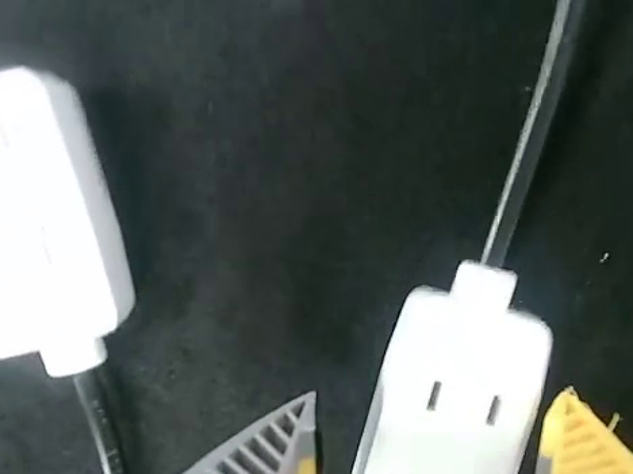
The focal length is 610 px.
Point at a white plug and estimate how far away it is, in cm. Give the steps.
Position in the image: (465, 363)
Edge pixels: (378, 385), (530, 427)
Size in the image = √((530 − 378)² + (427 − 385)²) = 158 px
Real size ≈ 3.0 cm
Depth = focal length × real size / size in the image = 610 × 3.0 / 158 = 11.6 cm
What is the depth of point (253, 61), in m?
0.127
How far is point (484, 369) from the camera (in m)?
0.116
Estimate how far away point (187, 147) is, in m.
0.131
